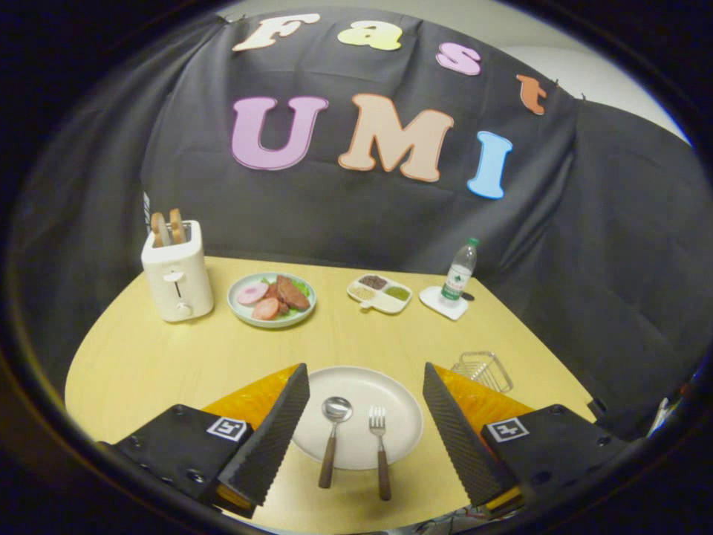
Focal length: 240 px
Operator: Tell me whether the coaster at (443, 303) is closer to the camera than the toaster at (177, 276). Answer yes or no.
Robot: no
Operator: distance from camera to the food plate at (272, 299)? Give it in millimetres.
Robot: approximately 473 millimetres
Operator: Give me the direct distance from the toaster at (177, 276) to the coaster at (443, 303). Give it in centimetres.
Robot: approximately 66.0 centimetres
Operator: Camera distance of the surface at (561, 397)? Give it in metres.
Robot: approximately 0.303 metres
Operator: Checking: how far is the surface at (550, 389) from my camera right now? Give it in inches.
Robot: approximately 13.1 inches
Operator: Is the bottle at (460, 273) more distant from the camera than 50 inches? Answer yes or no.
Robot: no
